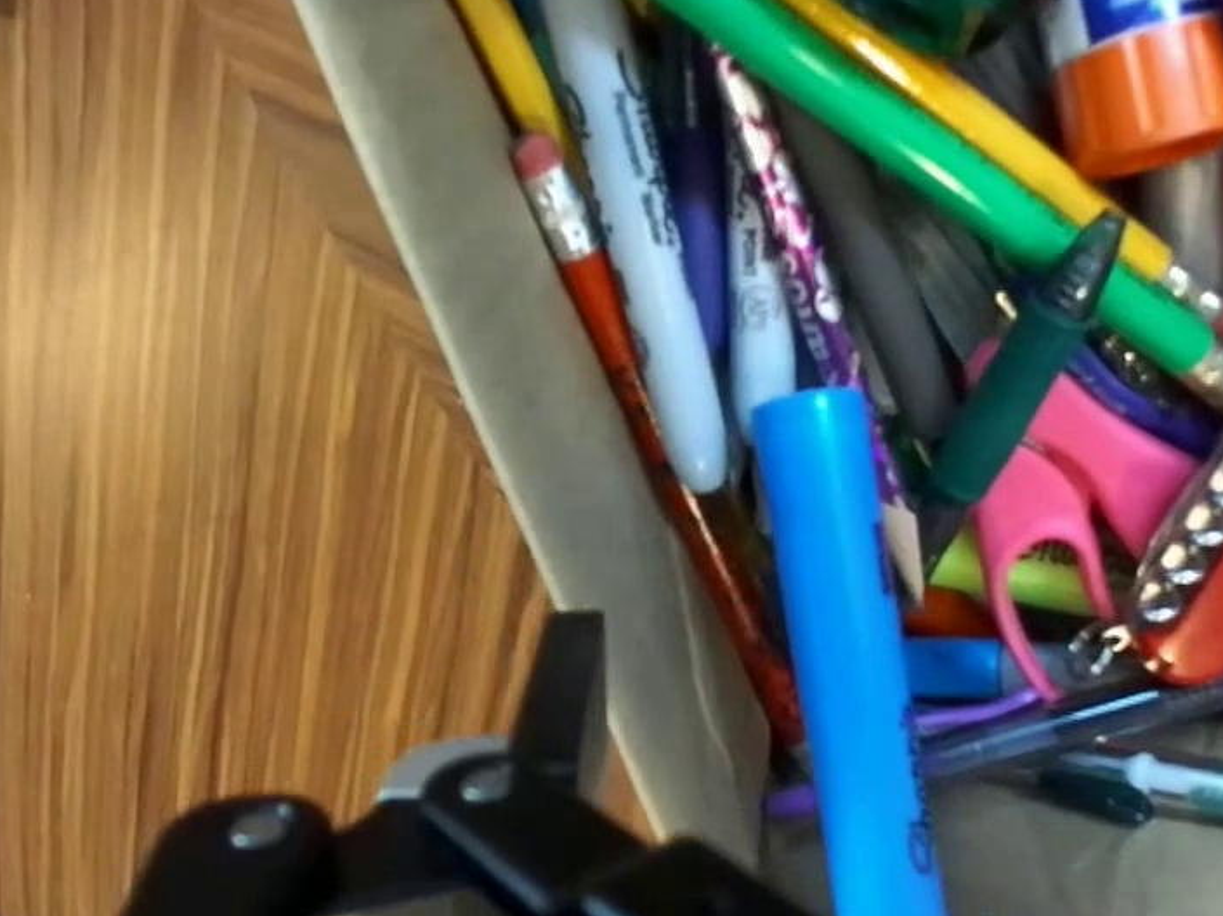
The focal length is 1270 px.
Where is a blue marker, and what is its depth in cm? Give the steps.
Pixel: (814, 424)
Opposite edges: (796, 679), (902, 663)
Size in the image = √((902 − 796)² + (679 − 663)²) = 107 px
Real size ≈ 1.6 cm
Distance from the camera = focal length × real size / size in the image = 1270 × 1.6 / 107 = 19.0 cm
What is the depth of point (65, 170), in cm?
24.6
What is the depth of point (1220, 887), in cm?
21.4
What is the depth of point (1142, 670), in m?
0.227
